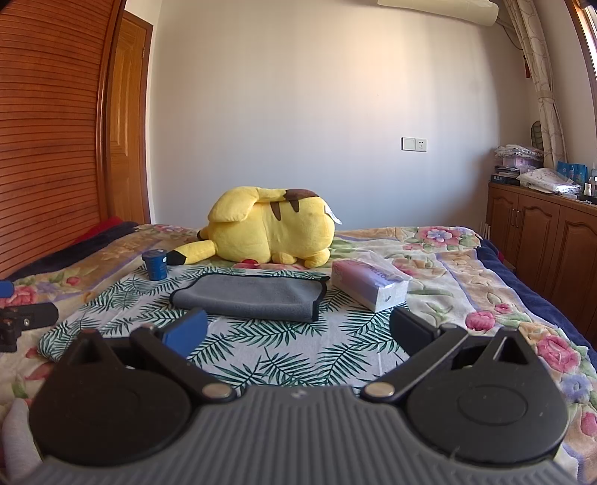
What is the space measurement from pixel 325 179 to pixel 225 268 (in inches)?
47.83

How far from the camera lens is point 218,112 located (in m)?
1.710

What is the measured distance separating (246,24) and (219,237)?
1715 mm

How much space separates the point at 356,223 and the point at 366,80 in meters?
0.970

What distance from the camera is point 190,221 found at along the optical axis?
198.3 cm

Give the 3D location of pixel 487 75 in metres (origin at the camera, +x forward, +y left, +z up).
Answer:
(1.349, -1.340, 1.215)

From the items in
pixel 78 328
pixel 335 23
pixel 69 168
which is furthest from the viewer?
pixel 335 23

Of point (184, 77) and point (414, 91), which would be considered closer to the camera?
point (414, 91)

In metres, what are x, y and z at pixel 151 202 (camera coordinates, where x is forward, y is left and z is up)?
(1.944, 1.179, 0.338)

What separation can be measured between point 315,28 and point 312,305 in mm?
1867

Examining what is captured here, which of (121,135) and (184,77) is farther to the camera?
(184,77)

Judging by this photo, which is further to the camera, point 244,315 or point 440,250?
point 440,250

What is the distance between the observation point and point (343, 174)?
1738 millimetres

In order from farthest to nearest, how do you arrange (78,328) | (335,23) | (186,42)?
(186,42) > (335,23) > (78,328)

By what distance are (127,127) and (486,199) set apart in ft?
8.542

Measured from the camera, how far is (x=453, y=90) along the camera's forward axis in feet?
4.748

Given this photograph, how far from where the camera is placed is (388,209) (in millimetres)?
1756

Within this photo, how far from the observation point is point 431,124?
5.085 ft

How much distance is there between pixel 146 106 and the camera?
1.698 meters

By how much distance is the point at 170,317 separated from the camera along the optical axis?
46.3 cm

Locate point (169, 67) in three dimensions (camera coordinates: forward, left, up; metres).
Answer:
(1.631, 1.008, 1.367)

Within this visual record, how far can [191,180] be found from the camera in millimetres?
1884

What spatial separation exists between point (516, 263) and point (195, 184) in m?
2.198
